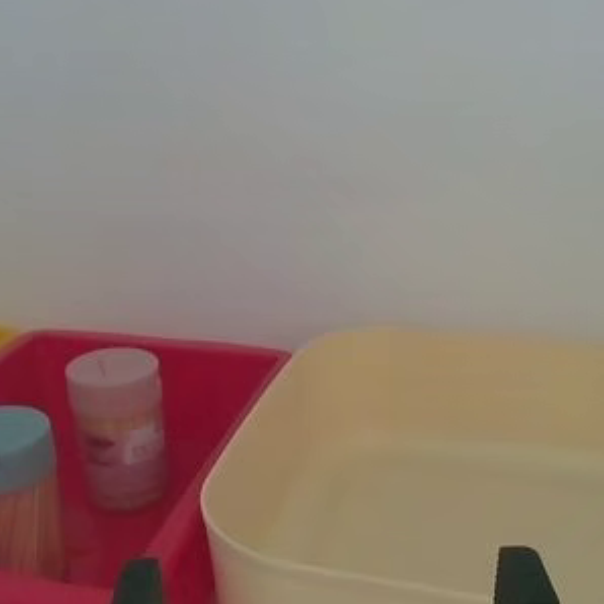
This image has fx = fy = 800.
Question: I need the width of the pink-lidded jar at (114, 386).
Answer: 0.042 metres

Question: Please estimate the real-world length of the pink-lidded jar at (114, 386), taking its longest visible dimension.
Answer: 0.085 metres

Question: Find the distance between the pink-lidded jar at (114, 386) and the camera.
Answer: 0.396 metres

